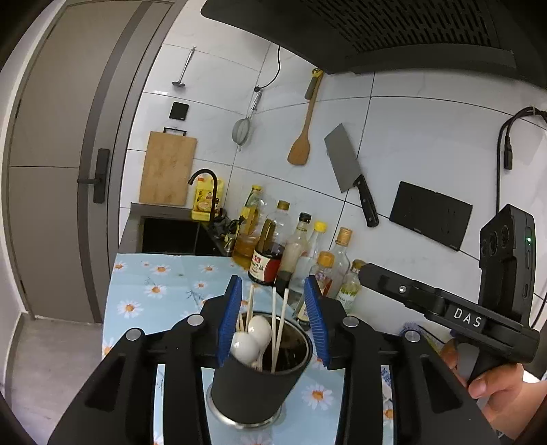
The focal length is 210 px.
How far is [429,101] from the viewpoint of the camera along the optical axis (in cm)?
30.9

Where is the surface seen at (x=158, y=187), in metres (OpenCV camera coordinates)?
(-0.593, -0.212, 0.947)

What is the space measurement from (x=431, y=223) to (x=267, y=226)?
1.394 feet

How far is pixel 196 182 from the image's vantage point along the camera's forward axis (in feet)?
3.446

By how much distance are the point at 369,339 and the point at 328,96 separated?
27.34 inches

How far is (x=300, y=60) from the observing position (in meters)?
0.688

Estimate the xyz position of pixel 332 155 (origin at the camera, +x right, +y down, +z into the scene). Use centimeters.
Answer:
(15.9, -20.1, 54.1)

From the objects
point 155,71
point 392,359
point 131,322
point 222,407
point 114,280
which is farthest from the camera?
point 155,71

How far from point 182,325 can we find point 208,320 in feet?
0.041

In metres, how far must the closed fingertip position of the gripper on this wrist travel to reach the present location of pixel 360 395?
0.089

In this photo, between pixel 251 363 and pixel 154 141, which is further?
pixel 154 141

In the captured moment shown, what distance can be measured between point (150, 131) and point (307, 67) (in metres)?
0.784

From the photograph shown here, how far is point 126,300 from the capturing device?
376 millimetres

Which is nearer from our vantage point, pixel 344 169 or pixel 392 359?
pixel 392 359

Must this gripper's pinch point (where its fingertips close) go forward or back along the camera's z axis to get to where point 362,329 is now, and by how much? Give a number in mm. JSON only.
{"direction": "back", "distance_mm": 51}

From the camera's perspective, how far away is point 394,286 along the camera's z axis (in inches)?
5.22

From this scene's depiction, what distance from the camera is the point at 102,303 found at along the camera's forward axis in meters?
0.974

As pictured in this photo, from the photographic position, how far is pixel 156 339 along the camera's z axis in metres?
0.073

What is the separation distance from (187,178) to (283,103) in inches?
23.98

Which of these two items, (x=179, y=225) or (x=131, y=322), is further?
(x=179, y=225)

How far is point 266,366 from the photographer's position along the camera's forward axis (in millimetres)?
236

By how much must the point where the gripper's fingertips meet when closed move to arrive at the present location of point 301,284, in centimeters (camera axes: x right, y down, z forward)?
(6.9, 11.0, 40.5)

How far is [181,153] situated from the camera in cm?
95.1

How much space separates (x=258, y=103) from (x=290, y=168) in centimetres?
51.9

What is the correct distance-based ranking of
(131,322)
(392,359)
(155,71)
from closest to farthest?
(392,359), (131,322), (155,71)

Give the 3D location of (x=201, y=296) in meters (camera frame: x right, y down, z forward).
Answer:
(-0.187, 0.172, 0.497)

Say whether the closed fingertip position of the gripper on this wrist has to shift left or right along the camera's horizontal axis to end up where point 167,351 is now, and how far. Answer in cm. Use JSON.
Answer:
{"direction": "left", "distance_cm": 4.2}
